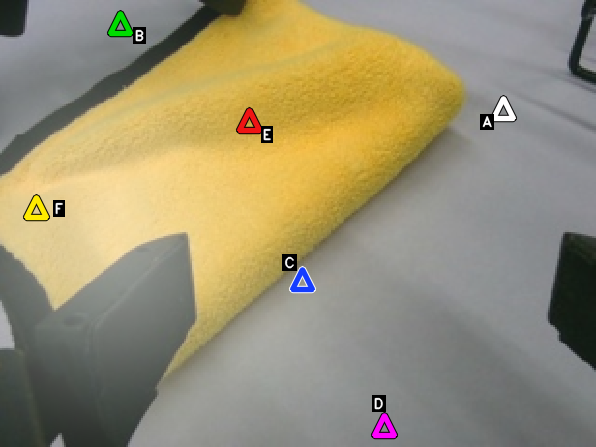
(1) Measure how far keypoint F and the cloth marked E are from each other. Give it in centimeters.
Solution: 10.2cm
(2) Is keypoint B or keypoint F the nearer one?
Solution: keypoint F
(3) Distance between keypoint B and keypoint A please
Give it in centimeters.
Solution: 27.7cm
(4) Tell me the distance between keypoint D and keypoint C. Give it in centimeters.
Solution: 5.9cm
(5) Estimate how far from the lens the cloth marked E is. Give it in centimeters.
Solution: 18.0cm
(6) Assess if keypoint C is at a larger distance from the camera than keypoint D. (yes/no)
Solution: yes
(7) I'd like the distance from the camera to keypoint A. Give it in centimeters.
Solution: 17.8cm
